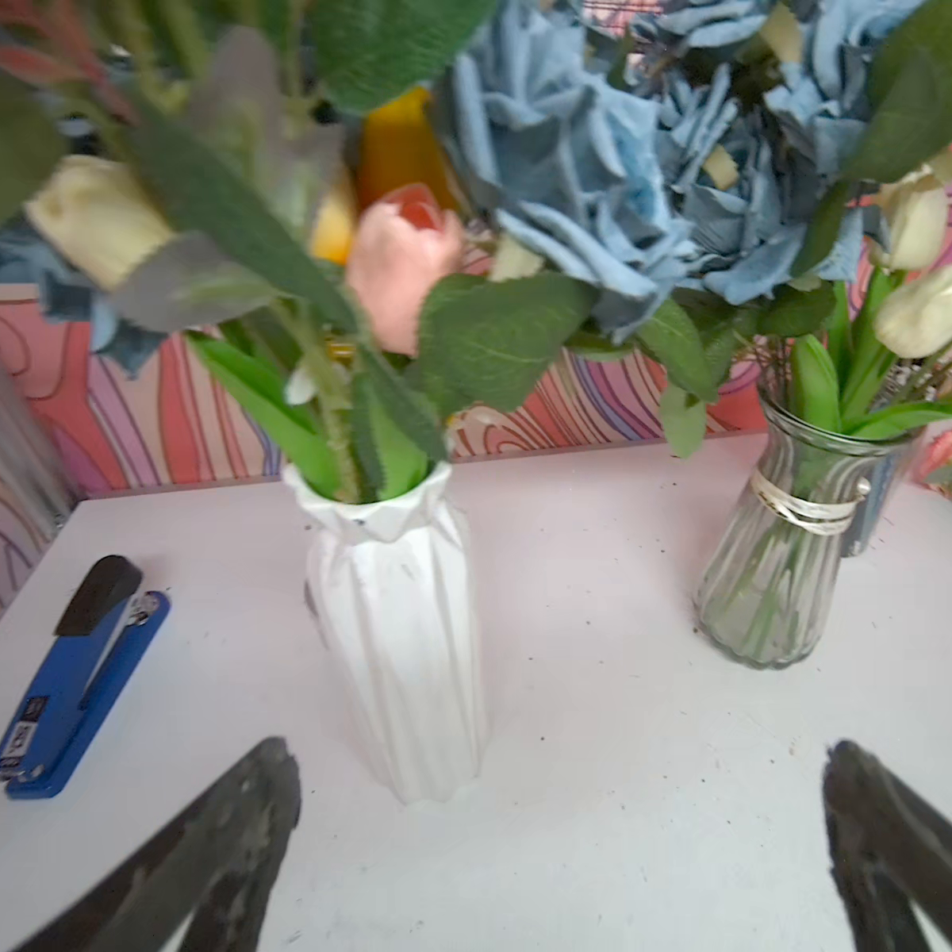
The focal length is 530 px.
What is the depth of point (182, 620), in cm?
44.6
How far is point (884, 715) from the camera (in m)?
0.398
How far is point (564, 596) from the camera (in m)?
0.475
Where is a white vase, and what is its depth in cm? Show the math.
Location: (393, 628)
Opposite edges: (323, 643), (476, 612)
Size in pixels = sqrt((476 - 323)**2 + (643 - 612)**2) = 156 px
Real size ~ 7.4 cm
Depth = focal length * real size / size in pixels = 530 * 7.4 / 156 = 25.1 cm
